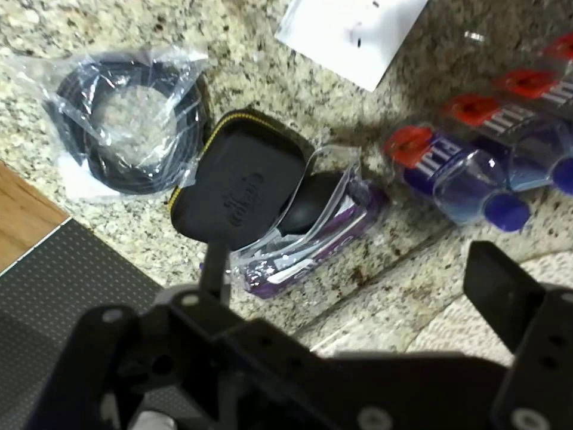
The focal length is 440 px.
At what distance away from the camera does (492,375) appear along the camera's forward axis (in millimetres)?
93

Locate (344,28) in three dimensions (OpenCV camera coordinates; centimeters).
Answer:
(5.1, -16.6, 39.1)

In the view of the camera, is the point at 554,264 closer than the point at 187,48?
No

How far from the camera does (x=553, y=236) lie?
1.643 ft

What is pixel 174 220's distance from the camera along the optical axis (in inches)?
16.94

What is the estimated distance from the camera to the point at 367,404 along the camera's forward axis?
73mm

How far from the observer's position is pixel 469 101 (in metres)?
0.476

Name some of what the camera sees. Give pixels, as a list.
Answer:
- clear plastic bag (312, 251)

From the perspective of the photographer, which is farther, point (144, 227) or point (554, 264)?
point (554, 264)

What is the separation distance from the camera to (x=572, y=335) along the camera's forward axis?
9.7cm

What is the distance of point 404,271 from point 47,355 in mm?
1587

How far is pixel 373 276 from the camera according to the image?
511 mm

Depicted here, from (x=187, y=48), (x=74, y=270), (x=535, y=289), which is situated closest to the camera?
(x=535, y=289)

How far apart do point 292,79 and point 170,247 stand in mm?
232

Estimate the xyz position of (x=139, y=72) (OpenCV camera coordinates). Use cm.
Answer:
(-12.4, -12.0, 36.5)

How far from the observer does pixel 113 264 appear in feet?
4.901

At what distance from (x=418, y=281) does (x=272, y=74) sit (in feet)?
0.873

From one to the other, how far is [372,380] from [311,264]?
15.53 inches
